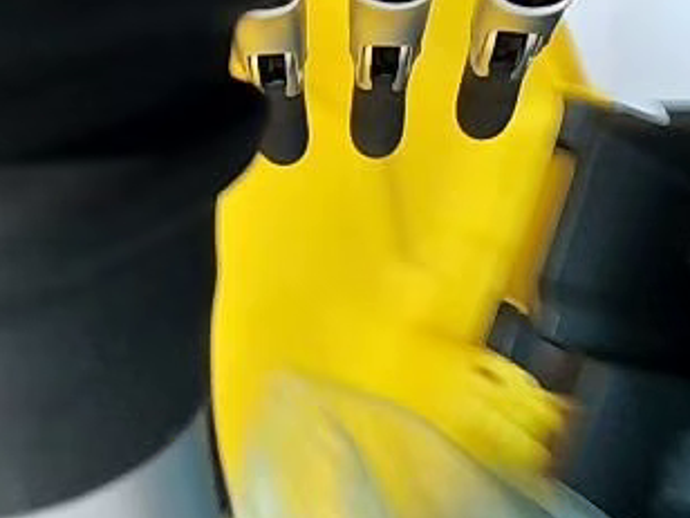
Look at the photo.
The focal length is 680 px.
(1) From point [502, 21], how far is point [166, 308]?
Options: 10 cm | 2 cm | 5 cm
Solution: 10 cm
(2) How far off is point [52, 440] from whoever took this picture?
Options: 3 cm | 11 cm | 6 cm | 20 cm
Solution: 6 cm
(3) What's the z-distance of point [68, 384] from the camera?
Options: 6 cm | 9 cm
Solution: 6 cm
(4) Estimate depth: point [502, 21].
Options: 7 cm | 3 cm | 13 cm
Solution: 13 cm
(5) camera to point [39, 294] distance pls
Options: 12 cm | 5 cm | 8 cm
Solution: 5 cm
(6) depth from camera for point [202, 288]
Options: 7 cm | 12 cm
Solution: 7 cm
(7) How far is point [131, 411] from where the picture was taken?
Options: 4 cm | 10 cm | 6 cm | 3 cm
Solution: 6 cm
